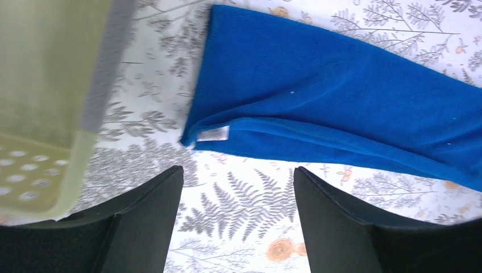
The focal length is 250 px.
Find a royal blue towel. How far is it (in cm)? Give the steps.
Pixel: (318, 99)
Endpoints: (331, 162), (349, 37)
Size in the image = √((349 - 331)² + (162 - 37)²) = 126 px
Actual size ≈ 13.8 cm
Distance from the camera = focal length · actual size / size in the image = 250 · 13.8 / 126 = 27.4 cm
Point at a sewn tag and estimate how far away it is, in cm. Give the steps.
Pixel: (216, 135)
Endpoints: (198, 135), (228, 132)
Size in the image = √((228 - 198)² + (135 - 132)²) = 30 px
Actual size ≈ 3.0 cm
Distance from the camera = focal length · actual size / size in the image = 250 · 3.0 / 30 = 25.0 cm
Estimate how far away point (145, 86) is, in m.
0.217
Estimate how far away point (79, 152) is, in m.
0.144
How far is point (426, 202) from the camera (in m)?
0.365
